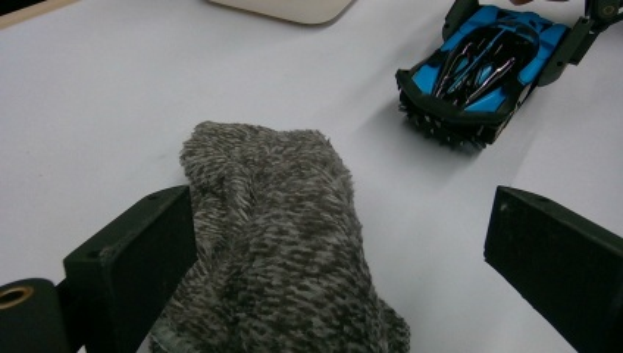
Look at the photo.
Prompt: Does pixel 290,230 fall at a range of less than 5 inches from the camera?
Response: yep

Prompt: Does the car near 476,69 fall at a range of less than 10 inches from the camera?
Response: yep

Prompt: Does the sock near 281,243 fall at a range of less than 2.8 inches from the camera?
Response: nope

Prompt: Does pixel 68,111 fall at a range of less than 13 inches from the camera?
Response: yep

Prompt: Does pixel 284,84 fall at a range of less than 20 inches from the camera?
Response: yep

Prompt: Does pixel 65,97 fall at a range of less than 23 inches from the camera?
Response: yep

